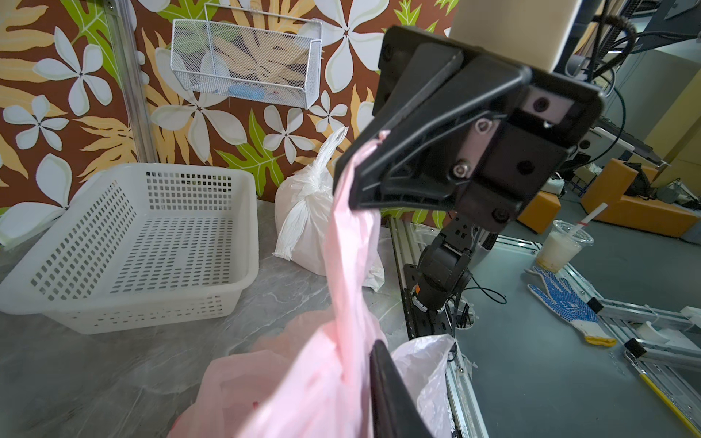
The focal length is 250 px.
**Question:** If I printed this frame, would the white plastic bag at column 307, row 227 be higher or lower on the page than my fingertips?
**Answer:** higher

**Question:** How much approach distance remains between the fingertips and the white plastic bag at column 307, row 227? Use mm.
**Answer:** 351 millimetres

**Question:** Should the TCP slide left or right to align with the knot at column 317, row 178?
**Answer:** left

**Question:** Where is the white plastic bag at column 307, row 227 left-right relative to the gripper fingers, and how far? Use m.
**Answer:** 0.080 metres left

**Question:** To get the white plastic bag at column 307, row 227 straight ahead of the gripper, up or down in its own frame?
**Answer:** down

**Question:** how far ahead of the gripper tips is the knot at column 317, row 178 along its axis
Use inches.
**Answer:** 17.1 inches

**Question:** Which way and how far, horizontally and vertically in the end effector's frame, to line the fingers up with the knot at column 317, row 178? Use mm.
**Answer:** 67 millimetres left and 78 millimetres down

